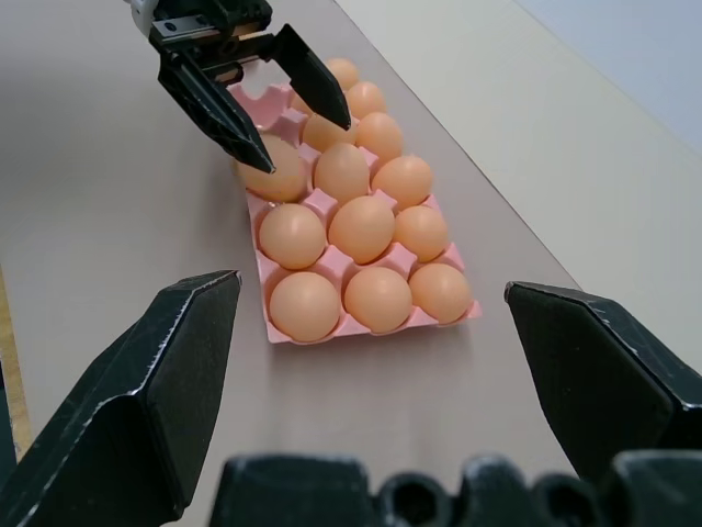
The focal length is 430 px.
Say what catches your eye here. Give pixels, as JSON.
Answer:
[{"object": "egg", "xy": [275, 177]}]

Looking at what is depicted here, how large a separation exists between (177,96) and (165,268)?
10.0cm

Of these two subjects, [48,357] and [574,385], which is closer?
[574,385]

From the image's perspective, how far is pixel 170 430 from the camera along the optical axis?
6.3 cm

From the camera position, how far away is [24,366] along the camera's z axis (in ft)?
0.693

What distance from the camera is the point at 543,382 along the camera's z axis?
0.088m

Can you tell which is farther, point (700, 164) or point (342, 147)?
point (700, 164)

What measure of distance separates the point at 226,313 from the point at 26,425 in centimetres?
17.5

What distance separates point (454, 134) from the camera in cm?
44.2

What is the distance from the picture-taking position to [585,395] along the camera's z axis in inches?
2.89

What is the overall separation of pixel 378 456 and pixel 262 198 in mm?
165

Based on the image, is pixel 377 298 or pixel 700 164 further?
pixel 700 164

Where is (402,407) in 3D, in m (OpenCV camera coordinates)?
(0.032, 0.082, 0.244)

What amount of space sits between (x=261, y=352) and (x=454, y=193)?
0.228 meters

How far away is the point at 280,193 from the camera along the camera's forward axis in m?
0.276

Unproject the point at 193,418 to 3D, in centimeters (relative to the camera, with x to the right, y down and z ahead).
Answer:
(-2.5, 2.6, 7.2)

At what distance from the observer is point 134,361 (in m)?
0.060

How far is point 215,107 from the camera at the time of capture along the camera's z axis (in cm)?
22.0
